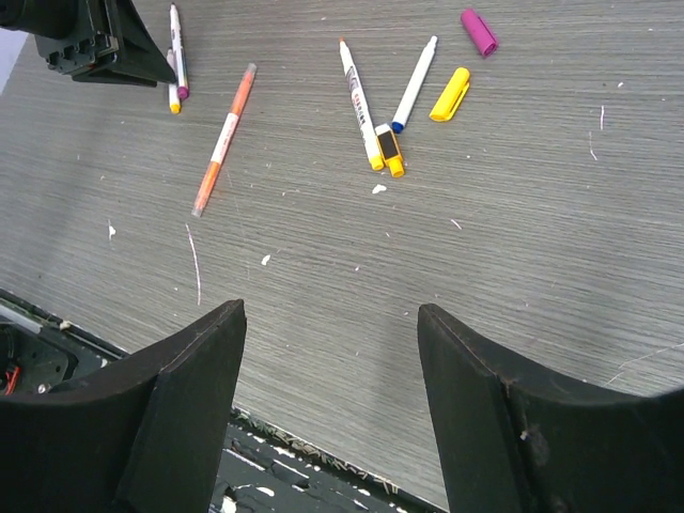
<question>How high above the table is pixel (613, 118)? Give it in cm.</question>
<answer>It's 0.0 cm up.</answer>
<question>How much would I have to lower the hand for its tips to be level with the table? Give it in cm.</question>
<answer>The drop is 14.7 cm.</answer>
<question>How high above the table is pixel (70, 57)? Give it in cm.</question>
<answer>It's 9.8 cm up.</answer>
